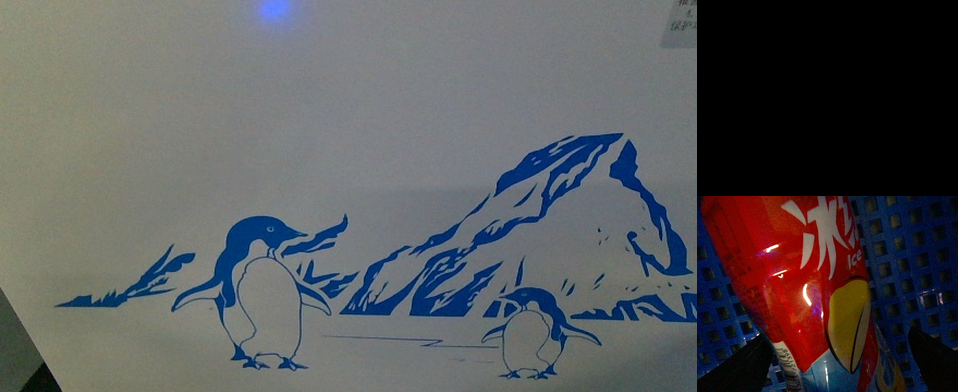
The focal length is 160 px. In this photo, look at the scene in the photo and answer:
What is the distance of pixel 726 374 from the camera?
0.06 metres

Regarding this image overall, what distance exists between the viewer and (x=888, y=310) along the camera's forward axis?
0.12 m

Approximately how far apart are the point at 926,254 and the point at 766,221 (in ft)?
0.36

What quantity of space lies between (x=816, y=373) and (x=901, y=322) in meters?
0.09

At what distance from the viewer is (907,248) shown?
11.2 cm

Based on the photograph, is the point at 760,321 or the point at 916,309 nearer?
the point at 760,321

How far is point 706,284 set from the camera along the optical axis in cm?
11.6

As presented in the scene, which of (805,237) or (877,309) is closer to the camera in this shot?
(805,237)

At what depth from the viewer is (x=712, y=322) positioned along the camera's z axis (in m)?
0.12

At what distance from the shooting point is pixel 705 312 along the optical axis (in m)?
0.12

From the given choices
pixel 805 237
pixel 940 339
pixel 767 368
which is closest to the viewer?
pixel 805 237

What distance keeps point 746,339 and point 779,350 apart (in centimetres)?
7.4

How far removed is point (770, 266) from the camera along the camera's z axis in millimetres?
53

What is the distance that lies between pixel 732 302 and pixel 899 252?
125 mm

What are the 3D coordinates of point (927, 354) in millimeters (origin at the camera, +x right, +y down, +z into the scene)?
(50, 29, 80)

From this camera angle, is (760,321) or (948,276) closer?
(760,321)

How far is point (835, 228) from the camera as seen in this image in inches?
2.23

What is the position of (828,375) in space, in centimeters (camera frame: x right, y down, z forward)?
(0.0, 3.0, 6.1)

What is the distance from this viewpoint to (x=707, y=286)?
0.12 m

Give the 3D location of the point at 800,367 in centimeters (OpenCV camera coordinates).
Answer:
(-1.1, 2.8, 6.3)

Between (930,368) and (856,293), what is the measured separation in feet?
0.18

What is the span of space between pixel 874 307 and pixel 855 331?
2.39 inches

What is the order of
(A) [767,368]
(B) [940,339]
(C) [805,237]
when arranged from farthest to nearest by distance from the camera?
1. (B) [940,339]
2. (A) [767,368]
3. (C) [805,237]
